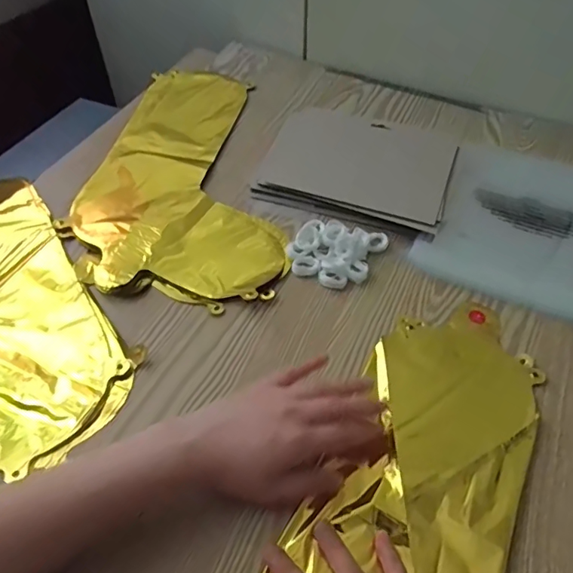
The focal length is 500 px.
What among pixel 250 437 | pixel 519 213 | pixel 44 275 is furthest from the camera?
pixel 519 213

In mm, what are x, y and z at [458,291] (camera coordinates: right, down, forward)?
(170, 5, 489)

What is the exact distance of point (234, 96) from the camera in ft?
2.37

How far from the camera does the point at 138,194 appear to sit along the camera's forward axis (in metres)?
0.57

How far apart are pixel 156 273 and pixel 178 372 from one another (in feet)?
0.38

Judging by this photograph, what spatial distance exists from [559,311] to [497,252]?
84 mm

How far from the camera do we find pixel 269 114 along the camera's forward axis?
0.69 m

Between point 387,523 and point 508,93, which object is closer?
point 387,523

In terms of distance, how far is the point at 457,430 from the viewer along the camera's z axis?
0.39 metres

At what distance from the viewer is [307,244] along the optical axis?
514mm

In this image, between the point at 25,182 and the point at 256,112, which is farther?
the point at 256,112

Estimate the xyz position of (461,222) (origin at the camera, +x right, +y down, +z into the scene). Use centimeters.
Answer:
(19.1, -6.9, 54.0)

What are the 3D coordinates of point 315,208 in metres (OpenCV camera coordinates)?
(0.033, -0.089, 0.566)

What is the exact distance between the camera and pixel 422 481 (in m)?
0.36

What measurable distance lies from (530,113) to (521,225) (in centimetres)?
27.0

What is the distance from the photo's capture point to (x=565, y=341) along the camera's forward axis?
450 millimetres

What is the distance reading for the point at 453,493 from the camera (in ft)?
1.17

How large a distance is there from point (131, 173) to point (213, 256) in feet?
0.58

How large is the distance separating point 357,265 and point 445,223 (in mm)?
119

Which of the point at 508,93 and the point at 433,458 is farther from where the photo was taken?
the point at 508,93

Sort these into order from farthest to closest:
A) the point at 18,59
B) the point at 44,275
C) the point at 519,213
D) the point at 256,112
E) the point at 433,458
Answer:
the point at 18,59 → the point at 256,112 → the point at 519,213 → the point at 44,275 → the point at 433,458

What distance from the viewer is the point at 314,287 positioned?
48.6 cm

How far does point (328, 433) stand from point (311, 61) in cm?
63.2
